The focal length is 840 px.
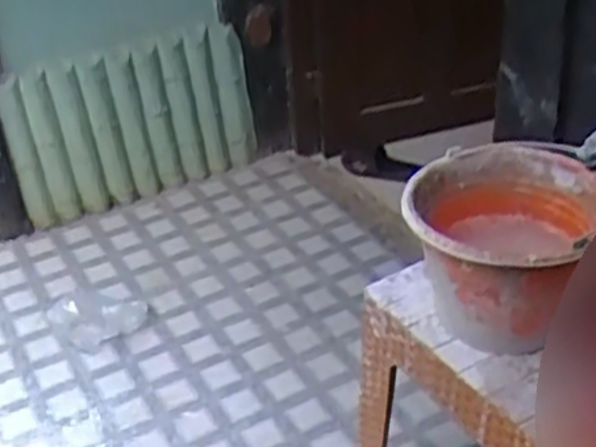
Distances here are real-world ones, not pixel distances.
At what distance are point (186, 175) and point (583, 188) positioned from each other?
1.49 meters

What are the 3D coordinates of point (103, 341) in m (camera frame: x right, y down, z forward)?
(-0.427, 0.258, 1.859)

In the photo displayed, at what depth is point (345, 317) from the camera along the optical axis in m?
1.94

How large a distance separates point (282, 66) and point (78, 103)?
527 millimetres

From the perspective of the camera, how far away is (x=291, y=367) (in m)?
1.82

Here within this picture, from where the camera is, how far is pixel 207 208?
7.757 feet

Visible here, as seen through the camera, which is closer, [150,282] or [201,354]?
[201,354]

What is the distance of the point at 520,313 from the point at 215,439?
31.83 inches

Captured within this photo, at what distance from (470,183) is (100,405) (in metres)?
0.95

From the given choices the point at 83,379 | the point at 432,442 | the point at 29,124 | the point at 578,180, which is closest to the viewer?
the point at 578,180

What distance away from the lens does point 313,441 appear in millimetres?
1644

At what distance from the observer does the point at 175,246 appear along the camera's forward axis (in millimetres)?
2236

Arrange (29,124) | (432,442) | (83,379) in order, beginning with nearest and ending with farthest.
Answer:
1. (432,442)
2. (83,379)
3. (29,124)

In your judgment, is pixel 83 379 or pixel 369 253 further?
pixel 369 253

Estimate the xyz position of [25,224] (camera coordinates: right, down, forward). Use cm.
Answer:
(-68.3, 0.2, 213.4)

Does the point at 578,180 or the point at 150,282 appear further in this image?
the point at 150,282

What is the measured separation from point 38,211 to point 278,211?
627mm

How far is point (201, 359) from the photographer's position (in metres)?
1.85

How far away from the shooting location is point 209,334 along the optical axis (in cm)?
191.1

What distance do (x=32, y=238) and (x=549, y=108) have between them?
1315 mm

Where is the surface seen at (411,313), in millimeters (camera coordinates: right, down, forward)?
(163, 130, 1208)

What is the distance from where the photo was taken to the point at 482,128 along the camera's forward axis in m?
2.82

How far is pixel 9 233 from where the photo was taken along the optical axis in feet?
6.93
